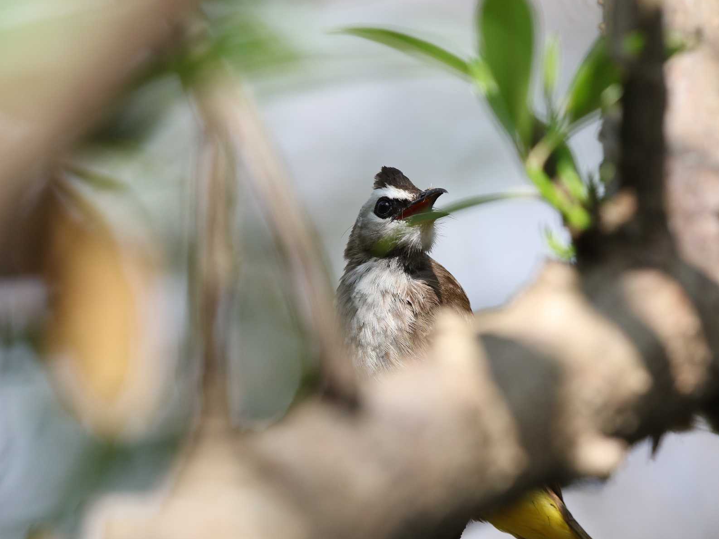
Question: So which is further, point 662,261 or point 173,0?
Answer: point 662,261

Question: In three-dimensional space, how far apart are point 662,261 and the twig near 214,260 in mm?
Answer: 224 mm

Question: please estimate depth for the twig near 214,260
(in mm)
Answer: 444 mm

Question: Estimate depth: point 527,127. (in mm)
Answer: 619 mm

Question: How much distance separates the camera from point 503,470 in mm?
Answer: 489 mm

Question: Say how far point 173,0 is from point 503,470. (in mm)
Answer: 229 mm

